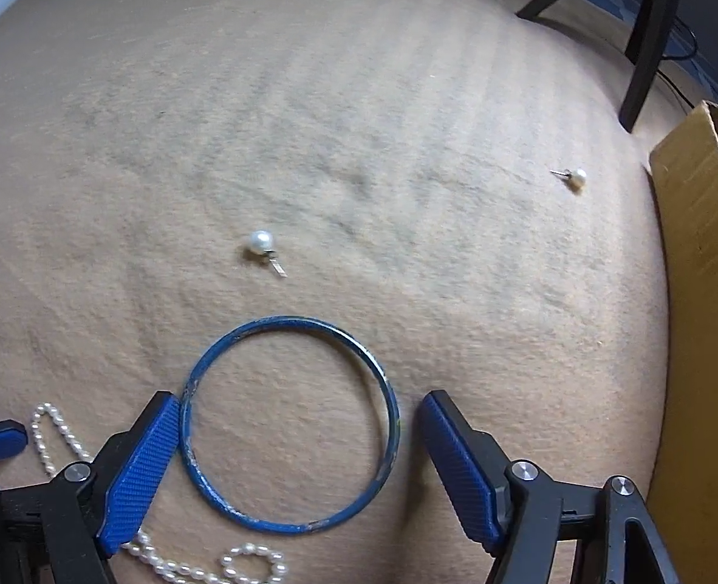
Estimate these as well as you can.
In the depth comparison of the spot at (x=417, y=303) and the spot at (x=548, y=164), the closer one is the spot at (x=417, y=303).
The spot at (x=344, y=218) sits 126mm from the camera.
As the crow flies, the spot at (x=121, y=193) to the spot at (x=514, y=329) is 153mm.
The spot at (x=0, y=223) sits 110mm from the camera.
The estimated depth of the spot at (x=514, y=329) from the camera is 119mm.
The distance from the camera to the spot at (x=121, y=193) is 120mm.
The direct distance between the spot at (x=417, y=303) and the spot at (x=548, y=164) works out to 96mm.
